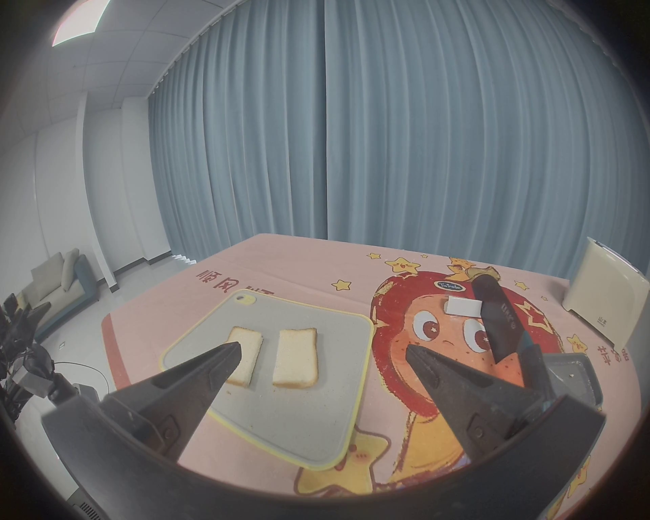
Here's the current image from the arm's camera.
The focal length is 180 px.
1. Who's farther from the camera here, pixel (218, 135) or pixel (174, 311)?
pixel (218, 135)
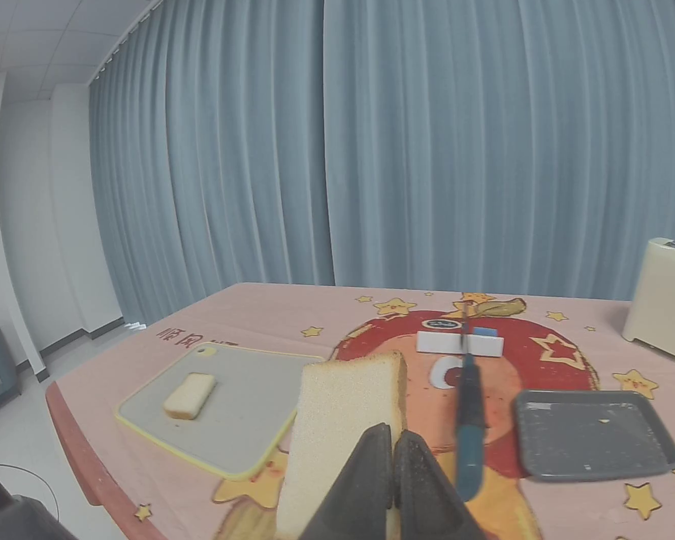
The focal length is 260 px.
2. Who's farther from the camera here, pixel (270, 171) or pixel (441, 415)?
pixel (270, 171)
